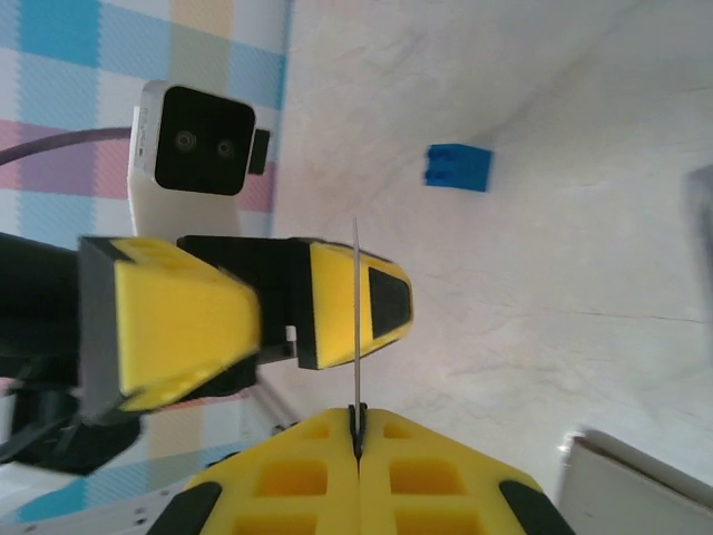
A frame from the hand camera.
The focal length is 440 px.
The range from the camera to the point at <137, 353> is 113 mm.
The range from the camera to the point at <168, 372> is 115 mm.
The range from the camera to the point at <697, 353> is 223 mm.
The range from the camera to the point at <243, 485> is 62 mm.
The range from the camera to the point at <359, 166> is 494 mm.
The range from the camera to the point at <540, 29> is 303 mm.
